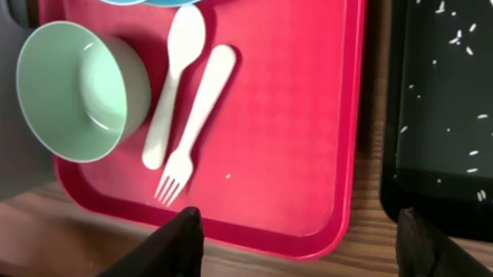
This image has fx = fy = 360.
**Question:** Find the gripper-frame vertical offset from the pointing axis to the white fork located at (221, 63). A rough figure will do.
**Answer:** The TCP, moving up or down in the gripper frame to center on the white fork located at (221, 63), needs to go 3 centimetres down.

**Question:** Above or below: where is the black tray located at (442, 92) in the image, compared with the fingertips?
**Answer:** The black tray located at (442, 92) appears above the fingertips in the image.

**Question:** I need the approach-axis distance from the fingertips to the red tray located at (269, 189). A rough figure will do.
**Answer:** Roughly 18 centimetres ahead of the tips.

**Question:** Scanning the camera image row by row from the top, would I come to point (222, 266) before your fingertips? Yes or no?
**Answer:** No.

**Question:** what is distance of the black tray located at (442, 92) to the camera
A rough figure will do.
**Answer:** Approximately 26 centimetres.

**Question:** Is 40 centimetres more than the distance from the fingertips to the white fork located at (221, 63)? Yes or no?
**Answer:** Yes

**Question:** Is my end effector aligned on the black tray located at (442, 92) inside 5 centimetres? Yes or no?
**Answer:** No

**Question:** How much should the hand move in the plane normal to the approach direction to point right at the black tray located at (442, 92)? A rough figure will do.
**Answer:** Move the gripper 10 centimetres to the right and 4 centimetres down.

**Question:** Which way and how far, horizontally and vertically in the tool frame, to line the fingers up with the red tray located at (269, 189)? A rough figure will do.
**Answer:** The in-plane displacement from the gripper axis to the red tray located at (269, 189) amounts to 3 centimetres to the left and 13 centimetres down.

